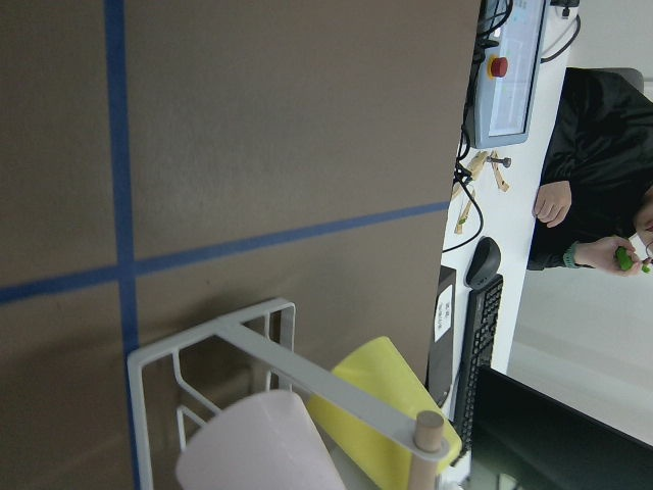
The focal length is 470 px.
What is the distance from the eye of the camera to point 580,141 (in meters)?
1.181

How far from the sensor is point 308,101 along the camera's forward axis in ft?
1.153

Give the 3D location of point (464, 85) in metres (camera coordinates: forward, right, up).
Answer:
(0.523, 0.152, 0.175)

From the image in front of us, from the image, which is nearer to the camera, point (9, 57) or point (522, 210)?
point (9, 57)

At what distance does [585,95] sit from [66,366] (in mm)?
1258

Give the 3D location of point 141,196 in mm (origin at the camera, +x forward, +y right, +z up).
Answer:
(271, -107, 27)

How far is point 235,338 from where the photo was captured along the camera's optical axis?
0.315 metres

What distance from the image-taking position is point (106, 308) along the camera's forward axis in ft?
0.891

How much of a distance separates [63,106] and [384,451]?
0.258 meters

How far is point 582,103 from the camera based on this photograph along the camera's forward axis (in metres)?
1.155

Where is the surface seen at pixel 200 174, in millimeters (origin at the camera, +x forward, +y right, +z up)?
(297, -80, 44)

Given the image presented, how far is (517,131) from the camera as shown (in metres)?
0.862

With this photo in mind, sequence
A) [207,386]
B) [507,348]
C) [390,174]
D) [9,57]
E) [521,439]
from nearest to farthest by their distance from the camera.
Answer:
[9,57] < [207,386] < [390,174] < [521,439] < [507,348]

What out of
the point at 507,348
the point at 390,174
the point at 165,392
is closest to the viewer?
the point at 165,392

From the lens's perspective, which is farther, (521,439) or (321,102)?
(521,439)

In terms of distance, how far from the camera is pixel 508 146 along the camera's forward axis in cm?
92.1

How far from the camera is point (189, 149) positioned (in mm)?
287

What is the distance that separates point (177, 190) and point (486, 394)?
59.0 centimetres

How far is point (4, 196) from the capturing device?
0.220 meters

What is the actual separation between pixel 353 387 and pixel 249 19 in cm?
23.3

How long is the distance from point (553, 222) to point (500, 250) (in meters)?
0.209

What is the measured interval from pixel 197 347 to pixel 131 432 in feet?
0.216

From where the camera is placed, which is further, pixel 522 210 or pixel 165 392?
pixel 522 210
